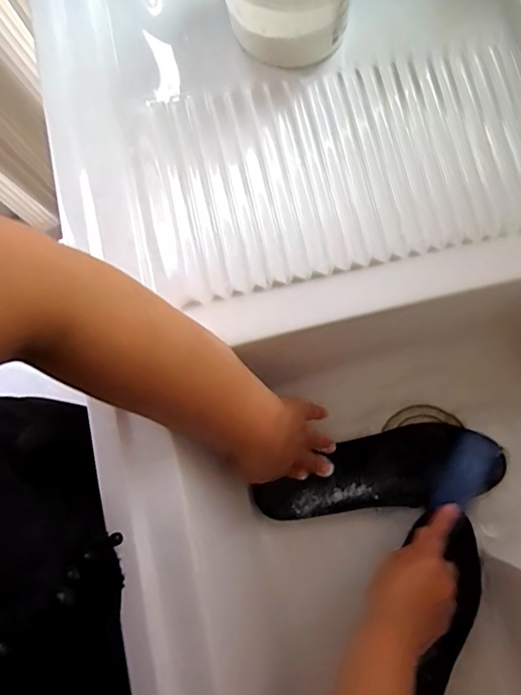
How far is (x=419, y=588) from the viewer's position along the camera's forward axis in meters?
0.443

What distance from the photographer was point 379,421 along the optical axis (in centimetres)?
57.0

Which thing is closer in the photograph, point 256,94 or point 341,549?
point 256,94

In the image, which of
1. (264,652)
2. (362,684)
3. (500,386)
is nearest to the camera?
(362,684)

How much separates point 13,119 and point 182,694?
0.868 metres

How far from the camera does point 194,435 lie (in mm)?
395

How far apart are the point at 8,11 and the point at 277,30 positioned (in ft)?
1.697

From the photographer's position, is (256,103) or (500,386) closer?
(256,103)

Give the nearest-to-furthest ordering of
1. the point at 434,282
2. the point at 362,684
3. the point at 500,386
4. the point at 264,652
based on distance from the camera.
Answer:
the point at 362,684, the point at 434,282, the point at 264,652, the point at 500,386

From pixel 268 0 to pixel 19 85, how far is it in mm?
609

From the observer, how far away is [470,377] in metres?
0.557

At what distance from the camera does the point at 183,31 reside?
50.9 cm

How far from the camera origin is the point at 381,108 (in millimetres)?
450

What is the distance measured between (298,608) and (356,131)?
0.470 meters

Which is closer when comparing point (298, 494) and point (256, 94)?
point (256, 94)

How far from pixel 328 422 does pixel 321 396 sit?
3.4 centimetres

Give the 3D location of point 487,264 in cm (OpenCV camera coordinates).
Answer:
(19.9, -7.2, 41.6)

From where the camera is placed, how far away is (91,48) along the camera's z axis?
0.582 m

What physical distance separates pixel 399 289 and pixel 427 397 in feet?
0.667

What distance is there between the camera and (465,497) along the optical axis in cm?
52.8

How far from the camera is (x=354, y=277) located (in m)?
0.420

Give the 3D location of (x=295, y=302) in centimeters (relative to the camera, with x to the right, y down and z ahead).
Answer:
(3.2, -3.8, 41.8)

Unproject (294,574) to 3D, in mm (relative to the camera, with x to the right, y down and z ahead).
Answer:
(39, 238, 531)
